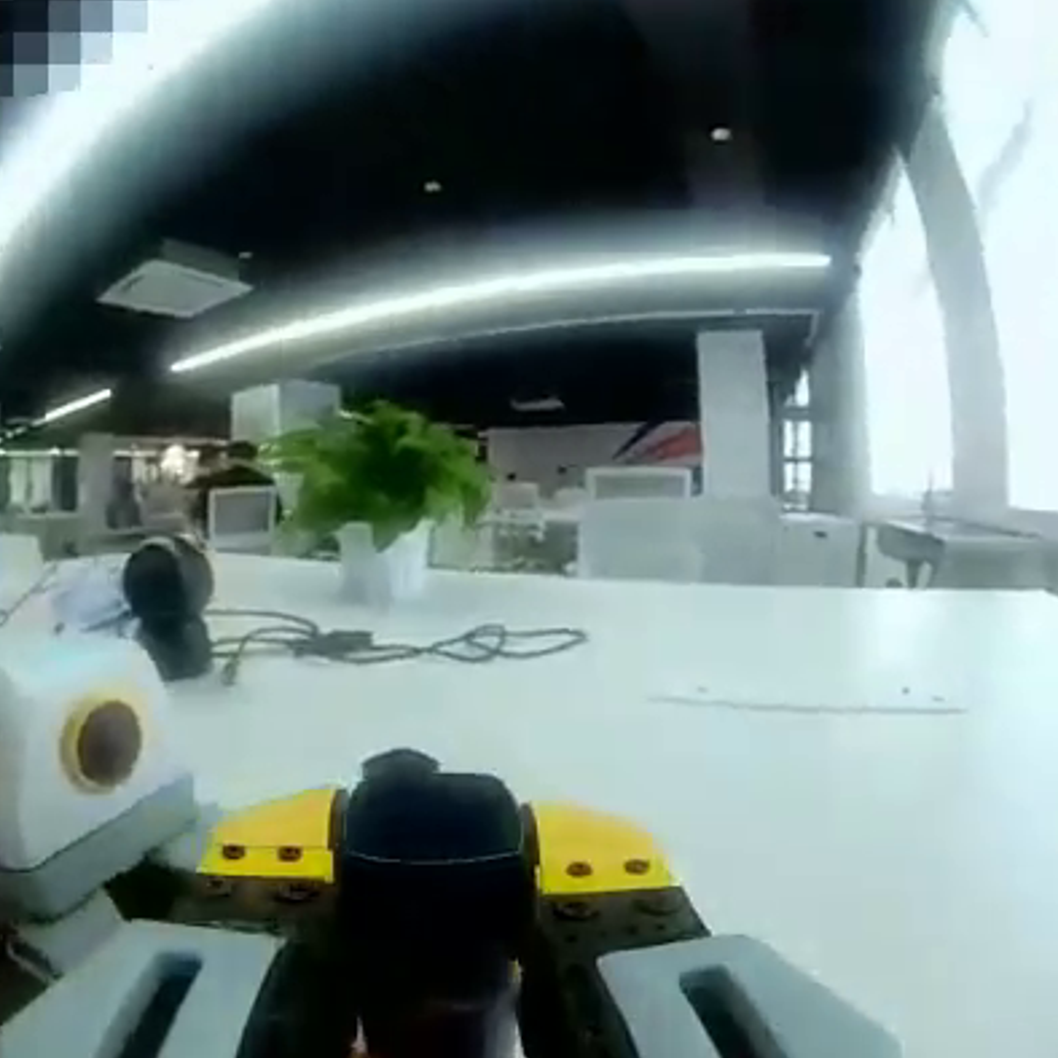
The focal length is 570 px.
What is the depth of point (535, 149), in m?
2.47
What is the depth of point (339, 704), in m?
0.47
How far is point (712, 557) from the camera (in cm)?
133.9
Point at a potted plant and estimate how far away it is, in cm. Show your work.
Location: (382, 471)
Edges: (319, 539), (446, 427)
Apparent size = sqrt((446 - 319)**2 + (539 - 427)**2) = 169 px
Actual size ~ 26.8 cm
Depth = focal length * actual size / apparent size = 570 * 26.8 / 169 = 90.4 cm
